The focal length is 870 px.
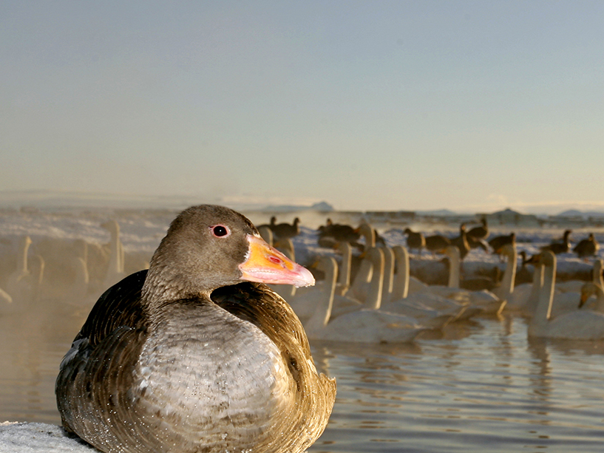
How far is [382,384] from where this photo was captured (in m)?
11.3

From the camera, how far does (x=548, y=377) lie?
40.7 ft

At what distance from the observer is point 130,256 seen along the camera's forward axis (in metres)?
24.1

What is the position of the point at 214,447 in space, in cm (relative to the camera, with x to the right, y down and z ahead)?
(-42, 107, 418)

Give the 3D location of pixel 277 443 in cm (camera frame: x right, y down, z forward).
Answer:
(-12, 110, 438)

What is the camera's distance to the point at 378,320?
1565cm

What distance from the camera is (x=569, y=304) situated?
2160 cm

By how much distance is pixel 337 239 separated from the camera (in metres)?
41.2

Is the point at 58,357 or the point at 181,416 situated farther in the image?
the point at 58,357

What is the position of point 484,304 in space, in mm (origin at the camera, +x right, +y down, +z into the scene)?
(4508, 1921, 21385)

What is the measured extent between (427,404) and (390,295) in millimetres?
12178

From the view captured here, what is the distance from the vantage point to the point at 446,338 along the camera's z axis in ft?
56.2

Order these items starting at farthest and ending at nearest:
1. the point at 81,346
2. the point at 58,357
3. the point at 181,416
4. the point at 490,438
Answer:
the point at 58,357
the point at 490,438
the point at 81,346
the point at 181,416

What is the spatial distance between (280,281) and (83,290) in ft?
44.2

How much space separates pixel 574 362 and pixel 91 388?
11.4 m

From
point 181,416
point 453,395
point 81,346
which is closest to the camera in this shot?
point 181,416

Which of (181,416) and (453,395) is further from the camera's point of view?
(453,395)

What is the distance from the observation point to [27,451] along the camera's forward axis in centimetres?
456

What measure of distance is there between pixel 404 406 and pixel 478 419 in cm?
90

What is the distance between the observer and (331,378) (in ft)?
18.3

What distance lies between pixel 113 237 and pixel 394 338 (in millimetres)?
8210

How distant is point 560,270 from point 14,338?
78.9 ft

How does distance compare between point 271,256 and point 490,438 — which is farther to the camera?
point 490,438
